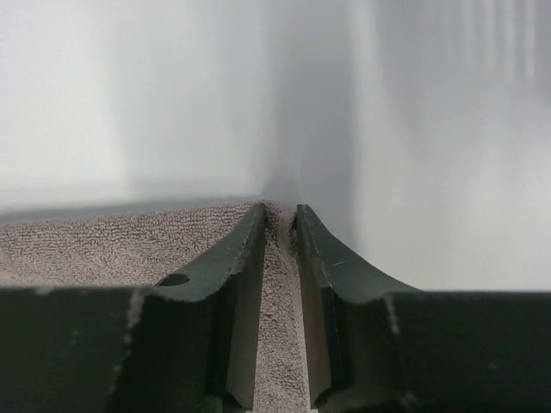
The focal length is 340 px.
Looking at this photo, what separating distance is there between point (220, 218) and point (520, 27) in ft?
0.44

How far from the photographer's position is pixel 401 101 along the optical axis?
125mm

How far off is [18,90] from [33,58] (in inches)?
0.66

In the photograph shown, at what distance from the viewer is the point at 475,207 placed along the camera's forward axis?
13.0 cm

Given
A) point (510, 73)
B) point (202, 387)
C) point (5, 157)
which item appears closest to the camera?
point (202, 387)

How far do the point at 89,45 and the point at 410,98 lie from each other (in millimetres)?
133

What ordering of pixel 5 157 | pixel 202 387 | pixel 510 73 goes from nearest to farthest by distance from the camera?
pixel 202 387, pixel 510 73, pixel 5 157

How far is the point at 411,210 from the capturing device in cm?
13.5

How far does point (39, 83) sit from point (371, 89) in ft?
0.47

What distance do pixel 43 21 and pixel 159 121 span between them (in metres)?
0.07

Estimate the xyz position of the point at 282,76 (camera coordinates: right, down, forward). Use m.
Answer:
(0.001, -0.051, 0.129)

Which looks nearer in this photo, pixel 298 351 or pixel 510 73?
pixel 510 73

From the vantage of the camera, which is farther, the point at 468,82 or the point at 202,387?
the point at 468,82

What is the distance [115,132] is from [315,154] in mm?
88

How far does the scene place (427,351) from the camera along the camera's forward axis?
3.6cm

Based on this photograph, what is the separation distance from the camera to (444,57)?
0.12 metres

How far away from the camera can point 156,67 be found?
0.456 ft

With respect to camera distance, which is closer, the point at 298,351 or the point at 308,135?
the point at 308,135

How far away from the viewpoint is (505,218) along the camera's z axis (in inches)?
5.09

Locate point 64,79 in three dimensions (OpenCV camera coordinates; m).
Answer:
(-0.095, -0.057, 0.147)

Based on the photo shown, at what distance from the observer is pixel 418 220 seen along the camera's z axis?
135 mm

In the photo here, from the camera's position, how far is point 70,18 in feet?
0.46

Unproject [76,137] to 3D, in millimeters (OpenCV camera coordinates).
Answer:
(-93, -33, 152)
